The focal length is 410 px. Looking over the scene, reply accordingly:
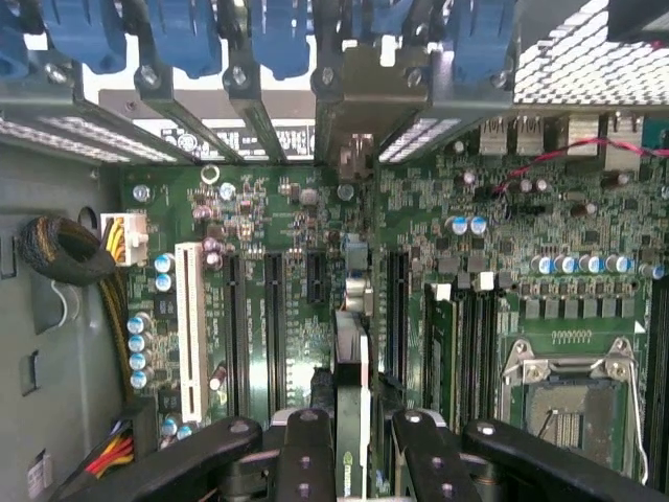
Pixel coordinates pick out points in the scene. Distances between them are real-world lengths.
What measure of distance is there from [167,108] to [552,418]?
0.768ft

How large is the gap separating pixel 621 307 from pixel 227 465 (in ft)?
0.72

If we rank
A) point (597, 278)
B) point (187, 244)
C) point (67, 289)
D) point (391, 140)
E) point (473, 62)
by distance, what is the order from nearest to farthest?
point (473, 62) < point (391, 140) < point (67, 289) < point (187, 244) < point (597, 278)

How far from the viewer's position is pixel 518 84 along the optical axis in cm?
14.5

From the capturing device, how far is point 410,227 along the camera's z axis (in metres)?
0.21

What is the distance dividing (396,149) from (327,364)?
0.11m

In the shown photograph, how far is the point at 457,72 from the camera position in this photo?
9.2 centimetres

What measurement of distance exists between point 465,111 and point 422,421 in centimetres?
7.9

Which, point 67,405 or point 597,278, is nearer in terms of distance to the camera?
point 67,405

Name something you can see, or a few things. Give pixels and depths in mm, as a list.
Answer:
- green motherboard (282, 282): 208 mm
- gpu (352, 403): 134 mm

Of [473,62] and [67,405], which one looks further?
[67,405]

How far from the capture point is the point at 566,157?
7.55 inches

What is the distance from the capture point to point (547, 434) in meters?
0.22

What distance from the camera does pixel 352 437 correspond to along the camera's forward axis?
136 millimetres

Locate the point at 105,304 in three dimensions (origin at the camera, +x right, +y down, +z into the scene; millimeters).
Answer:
(-110, 24, 197)

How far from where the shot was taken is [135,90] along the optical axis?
0.319 feet

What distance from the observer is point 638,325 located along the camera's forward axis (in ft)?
0.72

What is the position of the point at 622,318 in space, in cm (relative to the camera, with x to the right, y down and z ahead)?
(15.5, 3.4, 21.9)
